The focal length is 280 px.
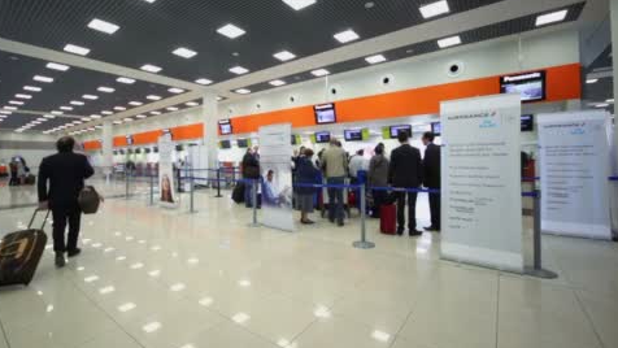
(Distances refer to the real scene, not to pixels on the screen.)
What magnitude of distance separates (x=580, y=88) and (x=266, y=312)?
8.47 m

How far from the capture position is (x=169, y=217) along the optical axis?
6121 millimetres

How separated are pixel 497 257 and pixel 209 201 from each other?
728 cm

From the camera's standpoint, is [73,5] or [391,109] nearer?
[73,5]

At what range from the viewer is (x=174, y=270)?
10.3ft

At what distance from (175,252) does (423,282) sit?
3.05 meters

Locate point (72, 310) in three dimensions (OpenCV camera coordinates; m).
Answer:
(-1.96, 1.12, 2.27)

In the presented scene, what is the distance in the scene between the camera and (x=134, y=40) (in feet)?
21.2

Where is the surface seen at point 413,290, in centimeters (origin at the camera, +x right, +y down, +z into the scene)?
(95, 106, 274)

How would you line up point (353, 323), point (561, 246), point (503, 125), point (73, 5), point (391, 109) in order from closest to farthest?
point (353, 323), point (503, 125), point (561, 246), point (73, 5), point (391, 109)

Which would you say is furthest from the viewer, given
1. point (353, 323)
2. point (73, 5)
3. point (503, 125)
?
point (73, 5)

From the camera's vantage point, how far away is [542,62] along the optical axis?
7.11 metres

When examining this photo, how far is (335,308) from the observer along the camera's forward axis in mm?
2371

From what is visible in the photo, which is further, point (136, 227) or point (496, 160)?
point (136, 227)

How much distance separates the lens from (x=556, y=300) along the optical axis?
2.58 m

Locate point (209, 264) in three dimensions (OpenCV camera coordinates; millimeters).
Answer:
(-1200, 1065, 3353)

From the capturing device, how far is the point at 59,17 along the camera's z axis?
5252mm

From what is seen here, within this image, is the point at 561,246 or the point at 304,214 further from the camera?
the point at 304,214

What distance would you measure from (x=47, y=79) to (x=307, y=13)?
10.0 m

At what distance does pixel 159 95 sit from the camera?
11891 millimetres

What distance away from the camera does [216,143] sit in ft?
37.0

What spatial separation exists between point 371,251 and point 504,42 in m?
7.05

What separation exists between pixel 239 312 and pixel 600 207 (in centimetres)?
516
